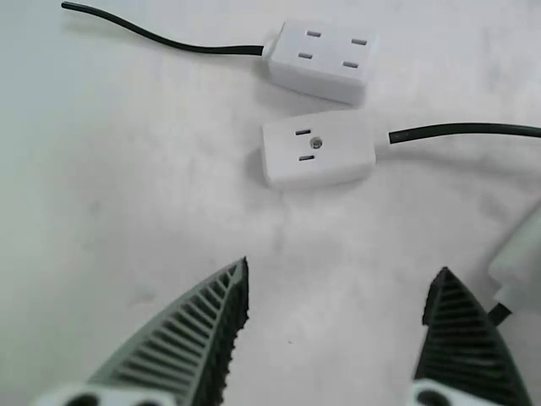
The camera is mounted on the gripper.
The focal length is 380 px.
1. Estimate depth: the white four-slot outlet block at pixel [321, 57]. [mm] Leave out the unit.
164
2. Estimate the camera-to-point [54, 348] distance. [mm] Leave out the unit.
172
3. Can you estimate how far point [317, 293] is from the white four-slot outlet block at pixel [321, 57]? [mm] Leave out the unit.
99
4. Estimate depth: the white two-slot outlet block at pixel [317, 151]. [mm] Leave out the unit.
158
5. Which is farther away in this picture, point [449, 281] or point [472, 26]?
point [472, 26]
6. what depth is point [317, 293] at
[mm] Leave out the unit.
158
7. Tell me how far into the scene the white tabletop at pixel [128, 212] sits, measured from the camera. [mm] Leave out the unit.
178
